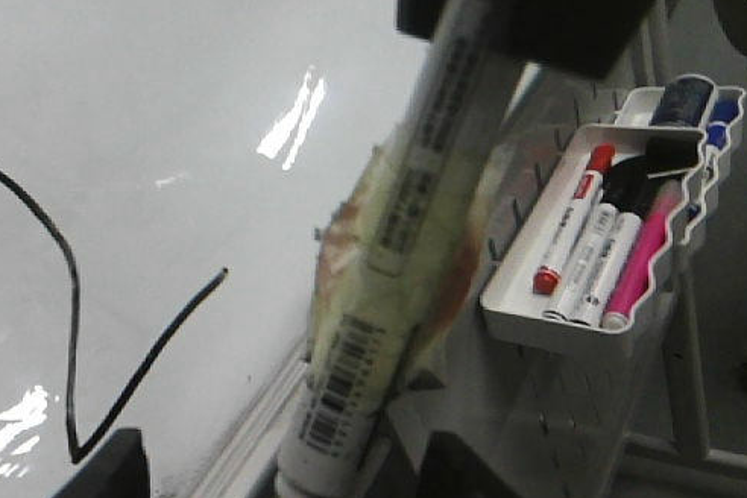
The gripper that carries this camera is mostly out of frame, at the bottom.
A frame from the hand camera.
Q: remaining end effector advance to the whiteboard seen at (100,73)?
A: roughly 17.9 cm
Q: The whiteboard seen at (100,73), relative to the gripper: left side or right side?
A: left
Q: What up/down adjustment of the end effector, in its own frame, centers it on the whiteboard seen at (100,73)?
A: up: 4.4 cm
